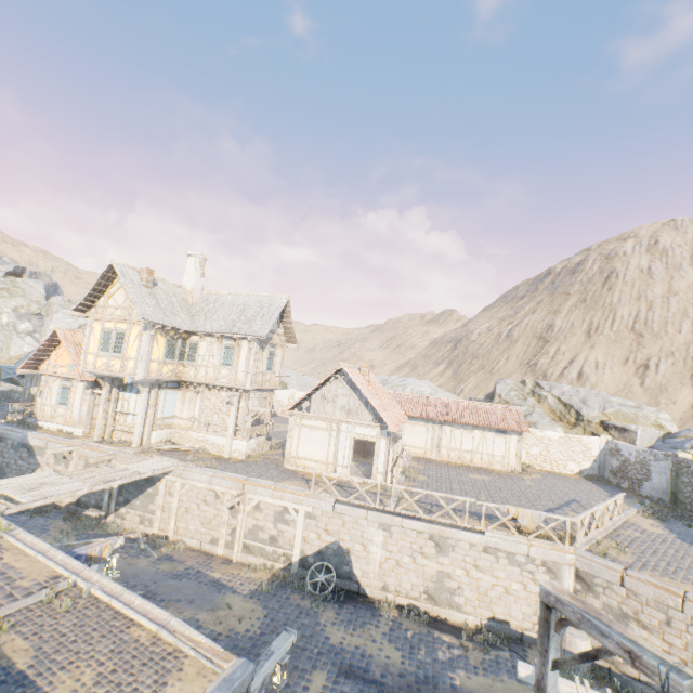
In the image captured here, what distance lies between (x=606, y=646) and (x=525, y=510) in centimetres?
1050

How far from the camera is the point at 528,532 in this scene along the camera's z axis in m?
13.4

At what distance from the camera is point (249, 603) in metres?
12.7

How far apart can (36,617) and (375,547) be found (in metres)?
10.7

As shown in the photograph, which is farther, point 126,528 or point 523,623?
point 126,528

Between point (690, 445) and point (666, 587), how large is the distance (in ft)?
52.3

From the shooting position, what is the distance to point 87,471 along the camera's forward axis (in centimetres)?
1481

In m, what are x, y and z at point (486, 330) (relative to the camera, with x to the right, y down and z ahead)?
(31.89, -3.57, 78.81)

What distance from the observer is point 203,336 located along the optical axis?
20688 mm

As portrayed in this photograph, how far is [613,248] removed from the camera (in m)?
76.9

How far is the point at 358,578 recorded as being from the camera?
1416cm

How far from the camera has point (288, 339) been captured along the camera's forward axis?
24.1 meters

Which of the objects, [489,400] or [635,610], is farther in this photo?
[489,400]

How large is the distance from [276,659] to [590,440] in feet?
91.0

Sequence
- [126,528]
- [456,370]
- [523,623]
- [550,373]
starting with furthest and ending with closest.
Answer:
1. [456,370]
2. [550,373]
3. [126,528]
4. [523,623]

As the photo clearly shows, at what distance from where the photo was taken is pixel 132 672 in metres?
5.89

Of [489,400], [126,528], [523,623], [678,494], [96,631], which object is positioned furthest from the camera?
[489,400]

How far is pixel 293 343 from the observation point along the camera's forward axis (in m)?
24.2

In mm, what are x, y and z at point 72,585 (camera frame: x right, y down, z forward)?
(-6124, 5327, 7730)

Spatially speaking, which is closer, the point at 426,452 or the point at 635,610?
the point at 635,610

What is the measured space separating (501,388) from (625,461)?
1368 cm

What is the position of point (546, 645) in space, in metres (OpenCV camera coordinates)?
(2.51, 3.76, 4.36)

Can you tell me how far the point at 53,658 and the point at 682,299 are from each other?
78.3 meters
